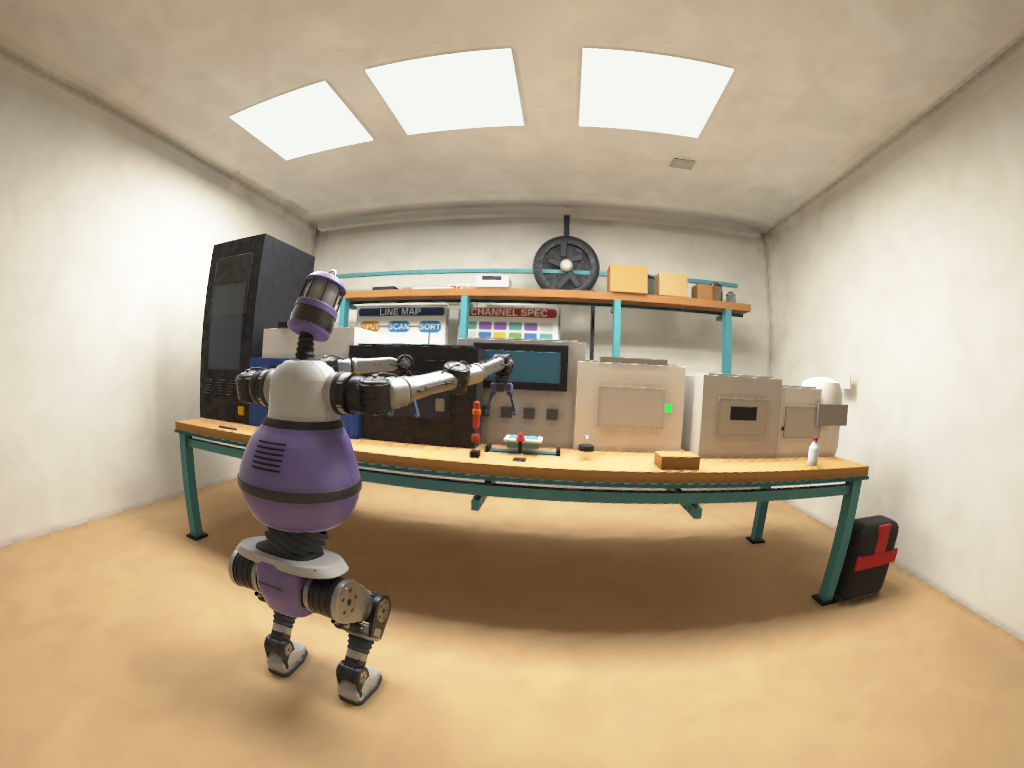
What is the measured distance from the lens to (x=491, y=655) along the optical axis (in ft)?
4.393

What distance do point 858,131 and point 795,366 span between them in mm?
2367

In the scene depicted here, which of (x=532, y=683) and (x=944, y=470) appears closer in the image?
(x=532, y=683)

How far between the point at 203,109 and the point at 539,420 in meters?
3.240

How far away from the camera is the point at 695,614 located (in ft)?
5.166

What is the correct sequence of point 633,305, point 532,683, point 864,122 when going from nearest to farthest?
point 532,683 → point 864,122 → point 633,305

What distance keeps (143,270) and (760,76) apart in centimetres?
448.1

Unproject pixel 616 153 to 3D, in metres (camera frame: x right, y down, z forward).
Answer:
(0.847, -1.869, 2.711)

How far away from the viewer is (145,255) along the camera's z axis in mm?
1981

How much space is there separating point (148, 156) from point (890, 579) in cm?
605.6

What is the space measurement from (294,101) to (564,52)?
1.812 m

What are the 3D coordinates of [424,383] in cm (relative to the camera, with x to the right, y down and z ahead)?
(-27.1, -0.2, 118.8)

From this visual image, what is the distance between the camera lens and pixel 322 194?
346.7cm

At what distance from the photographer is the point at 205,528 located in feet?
6.623

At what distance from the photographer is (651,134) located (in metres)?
2.366

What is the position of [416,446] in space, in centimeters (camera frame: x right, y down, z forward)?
(-47.4, 31.0, 188.3)

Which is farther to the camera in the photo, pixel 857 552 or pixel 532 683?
pixel 857 552

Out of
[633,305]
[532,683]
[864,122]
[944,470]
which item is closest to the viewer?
[532,683]

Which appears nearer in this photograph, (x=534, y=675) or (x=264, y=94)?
(x=534, y=675)

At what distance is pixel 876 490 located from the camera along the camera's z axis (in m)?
1.901

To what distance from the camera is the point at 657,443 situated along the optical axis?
1.936 meters

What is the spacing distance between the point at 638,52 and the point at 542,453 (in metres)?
2.268

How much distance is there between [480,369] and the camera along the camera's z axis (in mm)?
1400
